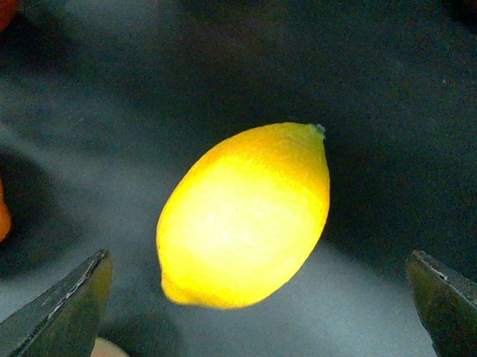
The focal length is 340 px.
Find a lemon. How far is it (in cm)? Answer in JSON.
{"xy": [245, 217], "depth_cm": 12.1}
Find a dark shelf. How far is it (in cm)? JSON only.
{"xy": [400, 79], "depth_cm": 22.0}
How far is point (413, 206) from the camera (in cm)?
19.9
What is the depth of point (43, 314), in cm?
7.1
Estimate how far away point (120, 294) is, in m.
0.178
